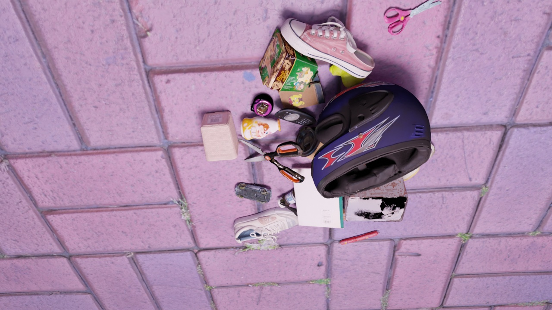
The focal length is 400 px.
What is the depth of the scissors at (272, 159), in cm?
114.0
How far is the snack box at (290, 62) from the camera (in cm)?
96.3
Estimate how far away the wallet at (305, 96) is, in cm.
104.9
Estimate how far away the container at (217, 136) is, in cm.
110.2
